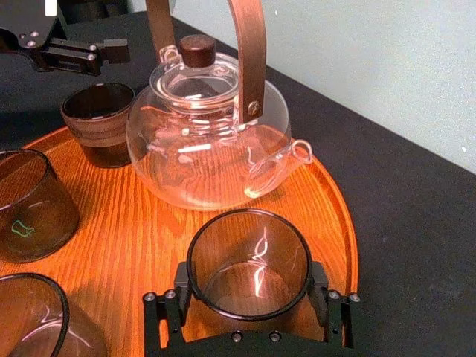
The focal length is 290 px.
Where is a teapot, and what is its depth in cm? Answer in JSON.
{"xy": [212, 146], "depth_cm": 21.0}
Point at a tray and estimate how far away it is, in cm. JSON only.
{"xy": [124, 252], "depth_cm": 22.7}
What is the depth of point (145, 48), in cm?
53.7
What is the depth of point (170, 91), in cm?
21.9
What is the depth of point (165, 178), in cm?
22.9
